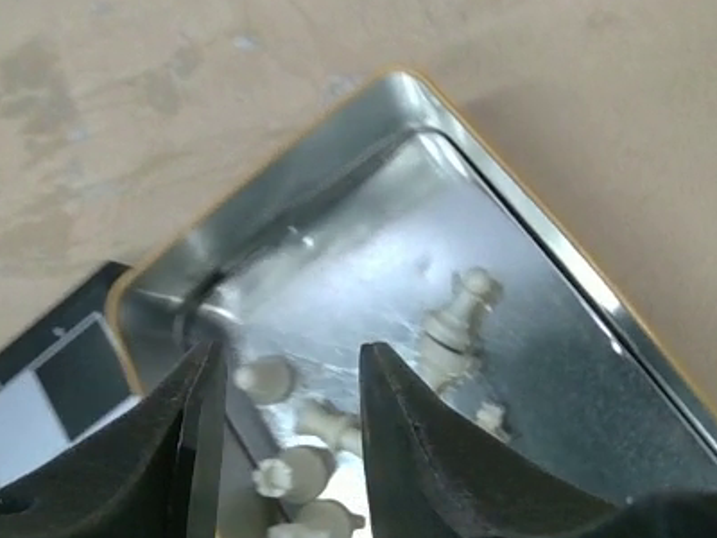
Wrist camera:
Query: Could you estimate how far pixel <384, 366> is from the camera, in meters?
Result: Estimated at 0.128 m.
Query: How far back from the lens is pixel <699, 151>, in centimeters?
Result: About 23.8 cm from the camera.
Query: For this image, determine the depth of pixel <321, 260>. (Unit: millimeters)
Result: That's 259 mm.
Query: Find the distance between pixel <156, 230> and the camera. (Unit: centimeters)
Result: It's roughly 28.1 cm from the lens.
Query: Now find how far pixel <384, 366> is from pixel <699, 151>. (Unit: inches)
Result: Best guess: 6.1 in.
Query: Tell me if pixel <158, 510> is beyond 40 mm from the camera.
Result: yep
